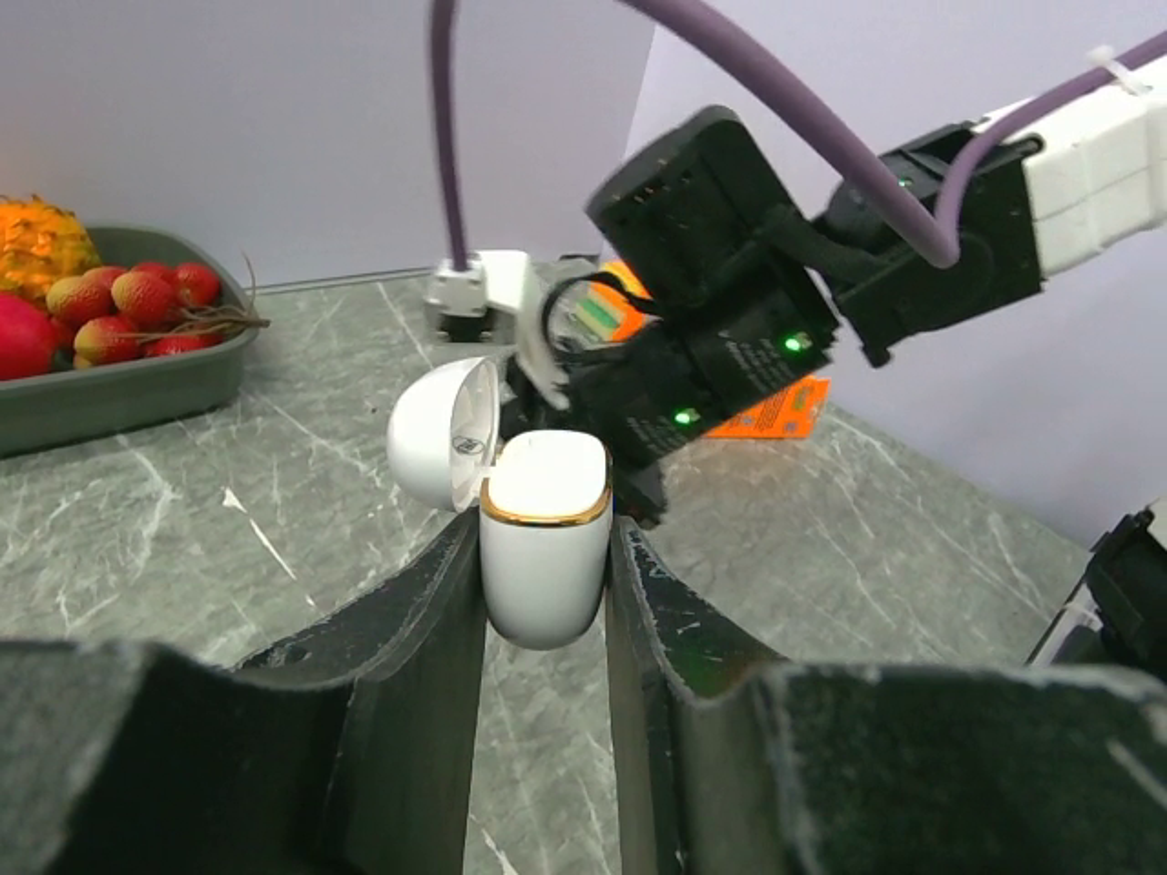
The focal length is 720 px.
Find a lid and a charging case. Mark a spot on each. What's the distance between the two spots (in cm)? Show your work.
Lid: pixel (444, 420), depth ≈ 11.5 cm
Charging case: pixel (540, 491), depth ≈ 11.9 cm
Difference across the image ≈ 1.9 cm
Depth difference = 11.9 - 11.5 = 0.4 cm
Straight-line distance = sqrt(difference across the image^2 + depth difference^2) = sqrt(1.9^2 + 0.4^2) = 1.9 cm
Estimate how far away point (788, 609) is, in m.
0.50
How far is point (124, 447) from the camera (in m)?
0.49
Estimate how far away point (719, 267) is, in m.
0.29
